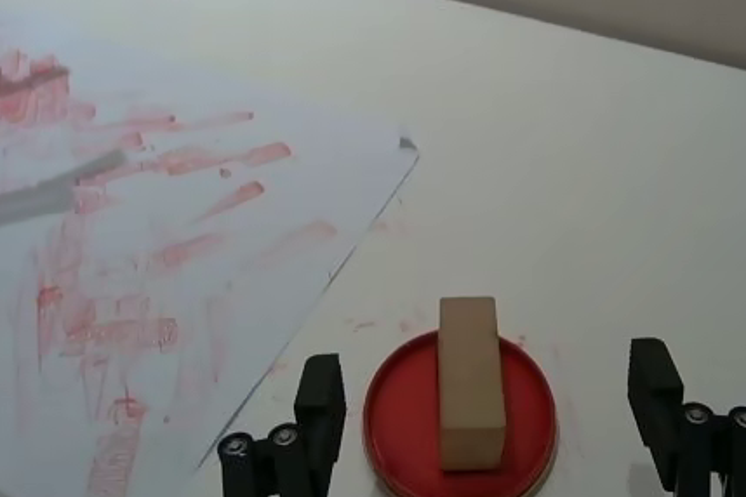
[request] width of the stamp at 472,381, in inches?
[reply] 0.8 in
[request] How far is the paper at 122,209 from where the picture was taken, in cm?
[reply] 30.6 cm
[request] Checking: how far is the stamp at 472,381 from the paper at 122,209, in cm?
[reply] 18.9 cm
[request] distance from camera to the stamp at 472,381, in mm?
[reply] 216 mm
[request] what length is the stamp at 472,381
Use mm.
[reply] 56 mm
